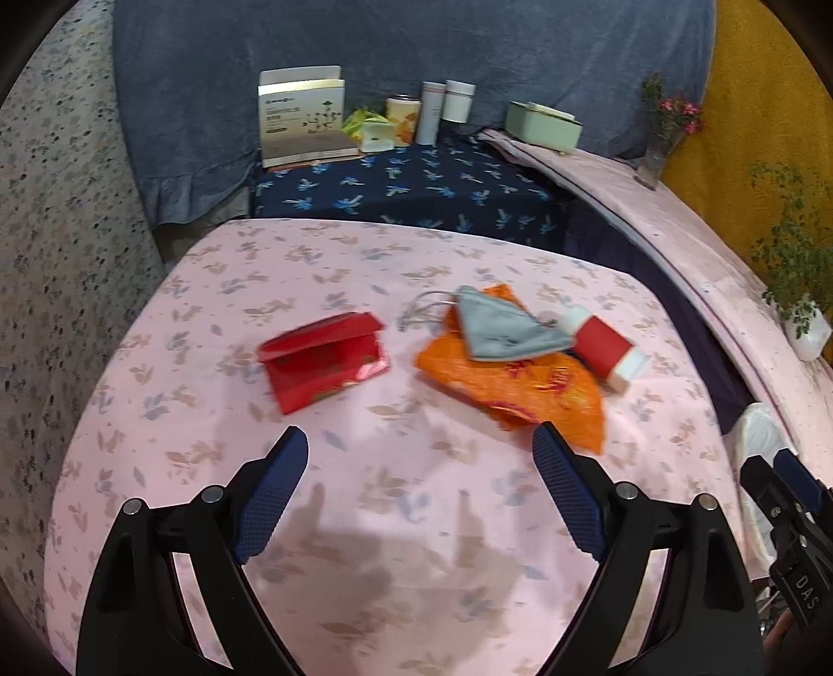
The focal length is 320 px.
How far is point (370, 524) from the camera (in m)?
0.172
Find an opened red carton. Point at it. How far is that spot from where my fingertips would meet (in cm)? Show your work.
Where the fingertips would meet: pixel (417, 420), depth ~ 13.1 cm
Opened red carton: pixel (322, 359), depth ~ 22.6 cm
Ahead = object depth - fingertip depth = 22.6 - 13.1 = 9.5 cm
Right of the fingertips ~ -6.9 cm
Down from the fingertips ~ -1.9 cm
Total distance = sqrt(ahead**2 + right**2 + down**2) = sqrt(9.5**2 + (-6.9)**2 + (-1.9)**2) = 11.9 cm
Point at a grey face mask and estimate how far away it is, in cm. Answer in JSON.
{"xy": [500, 328], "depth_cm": 21.3}
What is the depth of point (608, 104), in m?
0.737
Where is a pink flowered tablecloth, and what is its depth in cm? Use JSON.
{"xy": [395, 520], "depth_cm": 17.5}
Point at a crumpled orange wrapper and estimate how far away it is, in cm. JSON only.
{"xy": [516, 380], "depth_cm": 19.9}
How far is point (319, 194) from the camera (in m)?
0.497
